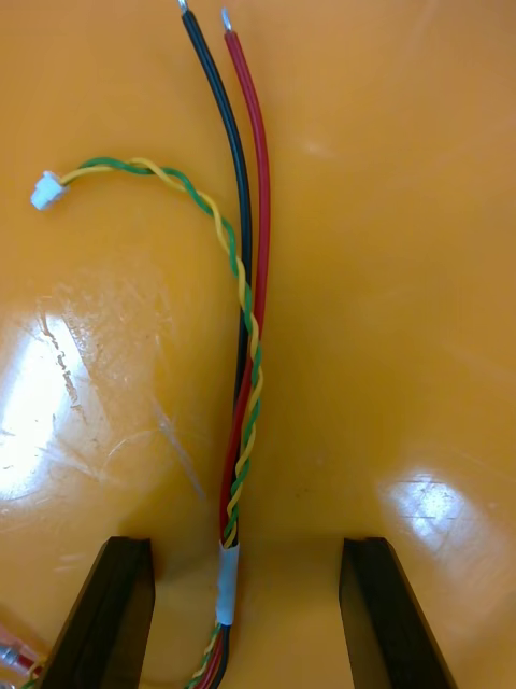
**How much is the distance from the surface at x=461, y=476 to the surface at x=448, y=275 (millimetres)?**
approximately 45 millimetres

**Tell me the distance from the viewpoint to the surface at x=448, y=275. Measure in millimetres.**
approximately 78 millimetres

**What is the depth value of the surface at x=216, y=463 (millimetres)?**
approximately 93 millimetres

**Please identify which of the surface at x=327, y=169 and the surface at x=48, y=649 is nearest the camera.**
the surface at x=327, y=169

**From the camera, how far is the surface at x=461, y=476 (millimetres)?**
approximately 92 millimetres

